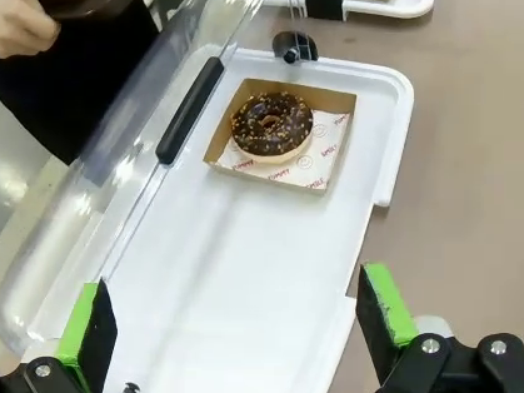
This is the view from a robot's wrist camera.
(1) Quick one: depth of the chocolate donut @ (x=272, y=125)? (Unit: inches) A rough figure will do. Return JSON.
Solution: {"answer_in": 19}
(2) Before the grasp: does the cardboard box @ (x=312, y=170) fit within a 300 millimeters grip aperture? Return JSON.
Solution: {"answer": true}
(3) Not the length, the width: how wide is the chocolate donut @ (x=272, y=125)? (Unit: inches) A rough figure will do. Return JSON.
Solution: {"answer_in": 4}
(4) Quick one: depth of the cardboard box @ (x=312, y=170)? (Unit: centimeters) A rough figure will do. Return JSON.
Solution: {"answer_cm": 48}
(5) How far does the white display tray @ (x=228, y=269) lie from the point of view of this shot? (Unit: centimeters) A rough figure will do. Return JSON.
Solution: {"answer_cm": 44}
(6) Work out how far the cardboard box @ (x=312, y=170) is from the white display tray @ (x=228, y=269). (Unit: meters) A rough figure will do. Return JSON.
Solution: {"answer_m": 0.14}
